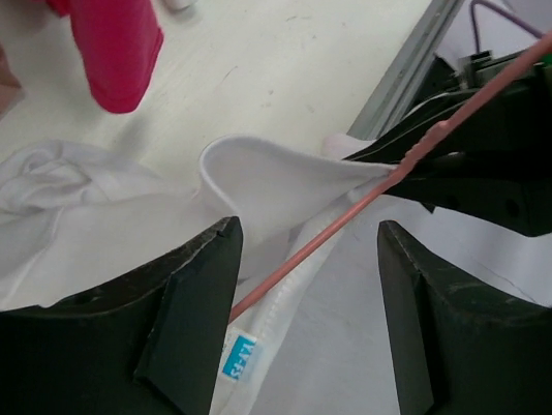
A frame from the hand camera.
How much left-right adjustment before the fingers are lined up with the blue label? (Unit: inches)
=> 1.3 inches left
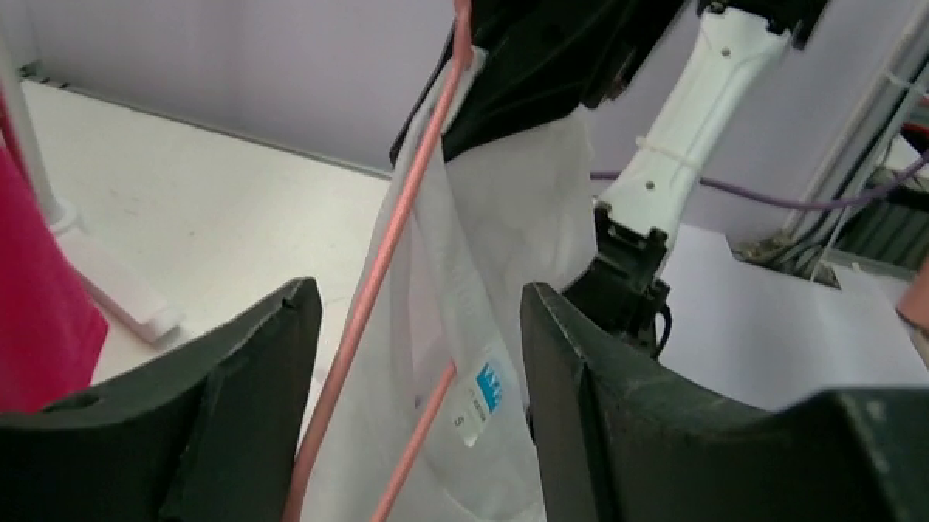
How much left-right adjustment before the fingers are lined up with the size label? (Unit: inches)
=> 0.8 inches right
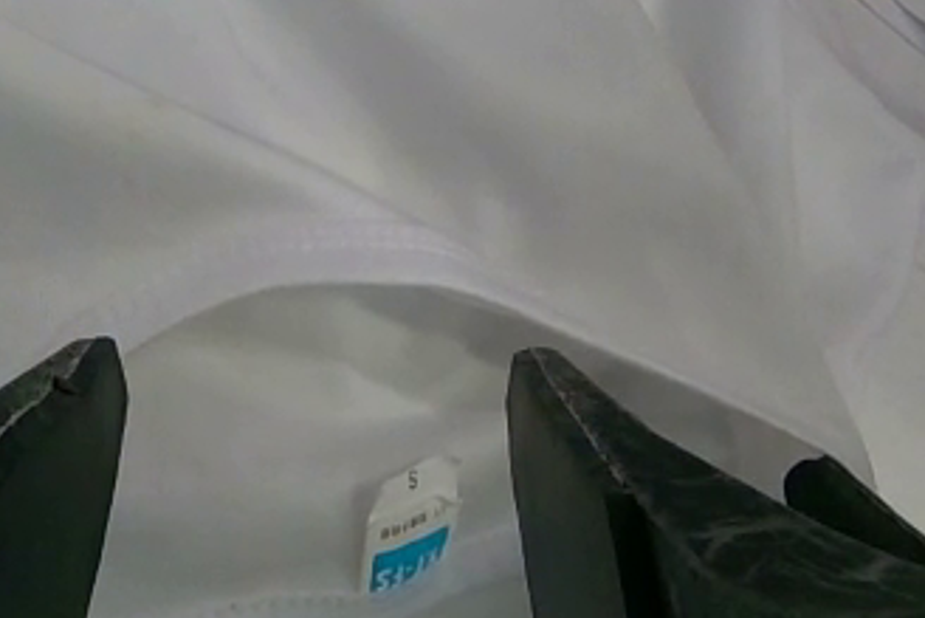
How much left-right adjustment before the fingers are lined up with the blue label at [407, 560]? (Unit: inches)
=> 0.7 inches right
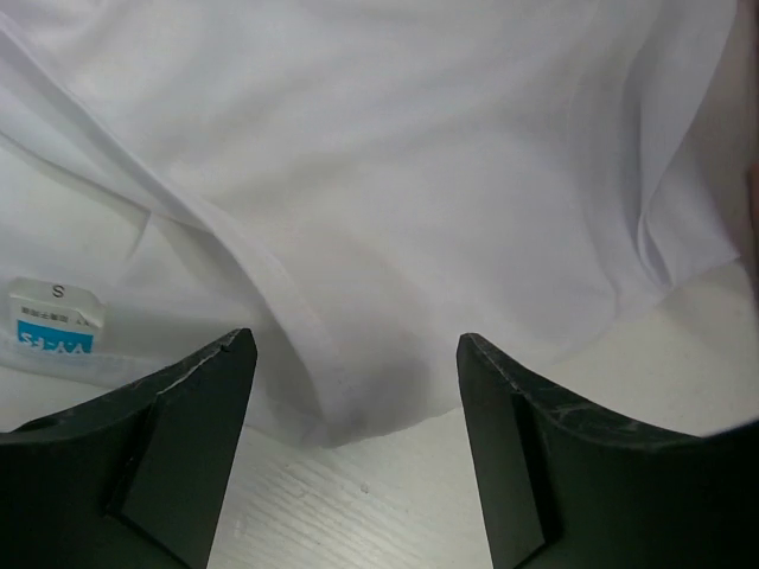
How much left-right adjustment before the fingers are lined up with the size label at [59, 319]? (Unit: inches)
=> 3.9 inches left
